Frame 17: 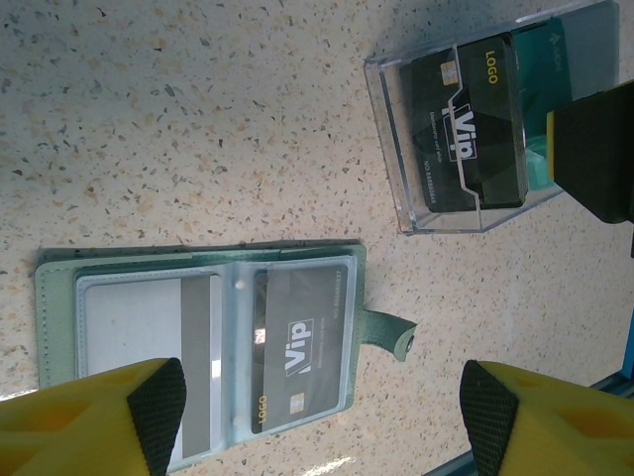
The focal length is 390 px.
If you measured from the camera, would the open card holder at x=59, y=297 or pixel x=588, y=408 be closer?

pixel x=588, y=408

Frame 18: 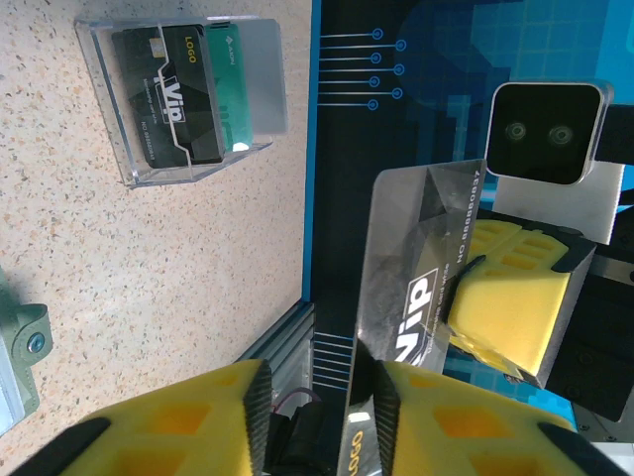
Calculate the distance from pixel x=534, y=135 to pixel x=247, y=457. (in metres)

0.171

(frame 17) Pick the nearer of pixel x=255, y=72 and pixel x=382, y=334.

pixel x=255, y=72

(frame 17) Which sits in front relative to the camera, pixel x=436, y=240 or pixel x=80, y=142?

pixel x=80, y=142

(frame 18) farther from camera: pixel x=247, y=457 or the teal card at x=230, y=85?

teal card at x=230, y=85

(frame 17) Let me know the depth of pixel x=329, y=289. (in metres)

0.207

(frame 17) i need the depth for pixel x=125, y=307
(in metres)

0.153

